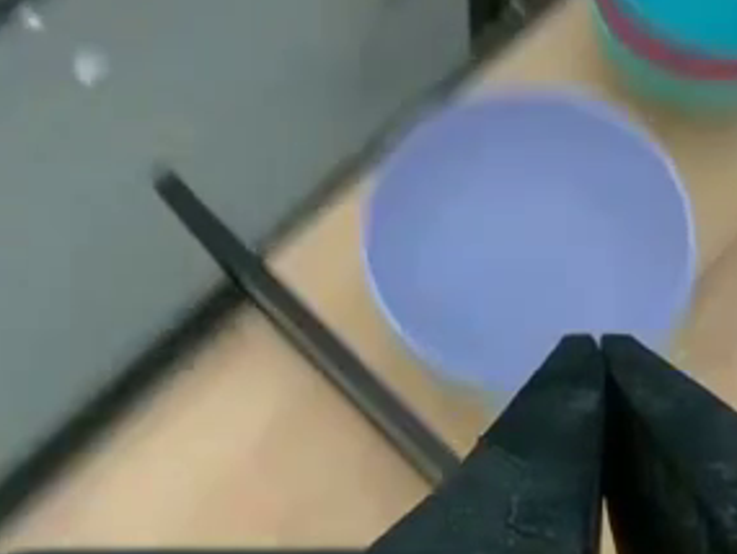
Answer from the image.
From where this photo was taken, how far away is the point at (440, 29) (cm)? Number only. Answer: 162.6
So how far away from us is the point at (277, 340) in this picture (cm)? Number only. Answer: 55.2
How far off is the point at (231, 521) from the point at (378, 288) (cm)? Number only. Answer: 22.3
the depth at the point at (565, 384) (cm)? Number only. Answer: 8.4
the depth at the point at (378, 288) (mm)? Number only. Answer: 360
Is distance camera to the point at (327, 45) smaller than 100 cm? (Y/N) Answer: N
